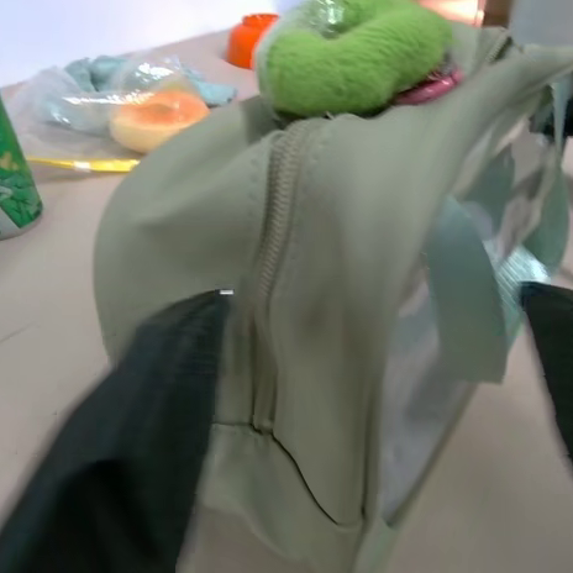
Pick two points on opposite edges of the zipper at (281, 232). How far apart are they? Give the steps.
True size ≈ 6.8 cm
Opposite edges: (254, 391), (301, 121)
Apparent size = sqrt((301 - 254)^2 + (391 - 121)^2) = 274 px
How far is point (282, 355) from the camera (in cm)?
11.7
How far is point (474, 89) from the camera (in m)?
0.139
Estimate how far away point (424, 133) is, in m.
0.118
